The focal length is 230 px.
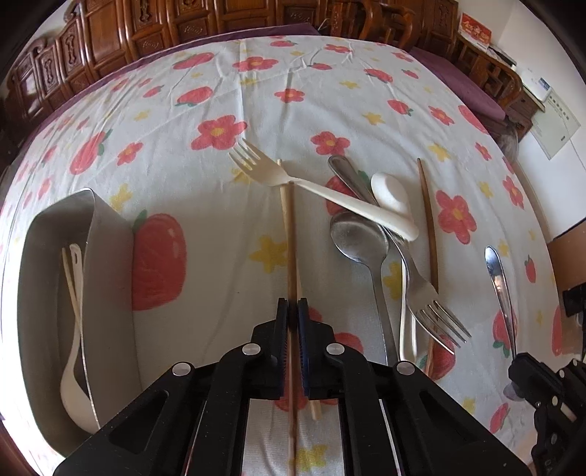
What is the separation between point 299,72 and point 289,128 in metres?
0.139

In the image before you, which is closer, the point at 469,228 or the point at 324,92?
the point at 469,228

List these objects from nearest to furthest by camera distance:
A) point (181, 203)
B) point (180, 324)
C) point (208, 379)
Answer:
point (208, 379) < point (180, 324) < point (181, 203)

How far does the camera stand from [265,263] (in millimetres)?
148

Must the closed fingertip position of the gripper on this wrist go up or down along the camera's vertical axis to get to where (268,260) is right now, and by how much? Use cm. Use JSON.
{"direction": "up", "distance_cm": 2.7}

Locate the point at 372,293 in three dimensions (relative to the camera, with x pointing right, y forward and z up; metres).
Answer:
(0.054, 0.143, -0.030)

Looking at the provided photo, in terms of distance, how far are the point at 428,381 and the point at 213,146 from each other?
0.224m

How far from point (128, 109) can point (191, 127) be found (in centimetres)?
16.2

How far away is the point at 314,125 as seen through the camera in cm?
19.8

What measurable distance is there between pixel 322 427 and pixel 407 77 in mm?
485

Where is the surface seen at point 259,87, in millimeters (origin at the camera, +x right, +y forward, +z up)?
(-41, 224, 200)

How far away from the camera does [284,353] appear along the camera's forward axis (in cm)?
8.2

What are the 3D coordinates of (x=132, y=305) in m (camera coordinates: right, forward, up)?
(-0.118, 0.132, -0.041)

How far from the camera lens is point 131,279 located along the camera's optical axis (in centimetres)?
13.8

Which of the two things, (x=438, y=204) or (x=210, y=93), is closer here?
(x=438, y=204)

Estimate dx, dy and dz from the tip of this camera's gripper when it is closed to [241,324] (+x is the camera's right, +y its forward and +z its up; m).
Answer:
(-0.032, 0.003, -0.012)

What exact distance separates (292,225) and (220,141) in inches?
4.38

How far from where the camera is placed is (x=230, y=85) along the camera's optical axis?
8.89 inches

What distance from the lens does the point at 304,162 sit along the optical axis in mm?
179

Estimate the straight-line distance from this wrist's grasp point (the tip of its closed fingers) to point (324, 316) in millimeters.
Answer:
23

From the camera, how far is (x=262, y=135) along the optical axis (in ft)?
0.623

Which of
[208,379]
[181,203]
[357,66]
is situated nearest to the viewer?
[208,379]

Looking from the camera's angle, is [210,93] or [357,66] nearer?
[210,93]

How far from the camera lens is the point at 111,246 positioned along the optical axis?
4.56 inches

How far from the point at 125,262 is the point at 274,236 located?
0.375 feet

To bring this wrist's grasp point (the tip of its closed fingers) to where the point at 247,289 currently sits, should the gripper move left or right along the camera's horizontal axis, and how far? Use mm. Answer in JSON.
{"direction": "left", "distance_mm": 29}

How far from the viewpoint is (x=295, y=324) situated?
0.118 m
